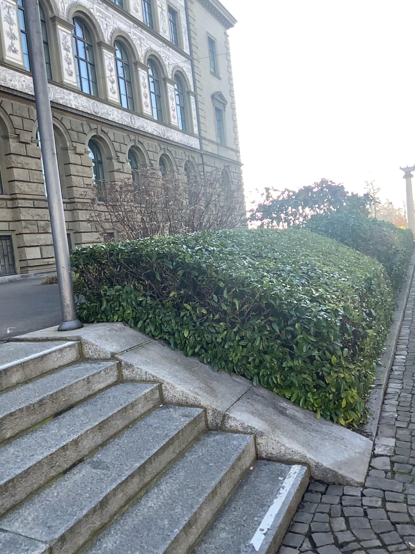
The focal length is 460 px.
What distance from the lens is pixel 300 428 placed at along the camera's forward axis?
3.09 metres

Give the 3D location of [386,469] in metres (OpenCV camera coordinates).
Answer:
(1.12, 1.23, 2.84)

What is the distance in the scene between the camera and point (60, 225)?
12.6ft

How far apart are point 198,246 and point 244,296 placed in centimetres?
78

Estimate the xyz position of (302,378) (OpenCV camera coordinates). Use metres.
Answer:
(0.70, 0.79, 3.35)

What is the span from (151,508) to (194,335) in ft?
5.31

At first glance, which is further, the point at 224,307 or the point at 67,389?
the point at 224,307

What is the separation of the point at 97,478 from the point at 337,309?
220 centimetres

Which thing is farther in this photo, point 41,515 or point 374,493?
point 374,493

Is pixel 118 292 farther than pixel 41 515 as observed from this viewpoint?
Yes

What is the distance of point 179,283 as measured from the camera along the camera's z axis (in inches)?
149

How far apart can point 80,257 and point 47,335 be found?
0.81 metres

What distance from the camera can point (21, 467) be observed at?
213cm

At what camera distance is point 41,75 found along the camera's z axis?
12.3 ft

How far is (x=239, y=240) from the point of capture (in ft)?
15.3

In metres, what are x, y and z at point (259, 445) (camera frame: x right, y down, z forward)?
(0.33, 1.09, 2.88)

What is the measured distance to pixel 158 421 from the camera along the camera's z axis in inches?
112

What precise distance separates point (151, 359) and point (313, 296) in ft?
4.53

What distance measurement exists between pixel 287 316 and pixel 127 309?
1391mm

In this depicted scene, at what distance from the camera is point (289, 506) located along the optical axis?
2.41 metres

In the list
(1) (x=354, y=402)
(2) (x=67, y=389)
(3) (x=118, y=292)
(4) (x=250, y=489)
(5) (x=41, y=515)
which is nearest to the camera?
(5) (x=41, y=515)

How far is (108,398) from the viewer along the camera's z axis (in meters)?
2.88

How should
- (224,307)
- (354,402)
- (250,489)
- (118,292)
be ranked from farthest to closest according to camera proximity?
(118,292) → (224,307) → (354,402) → (250,489)
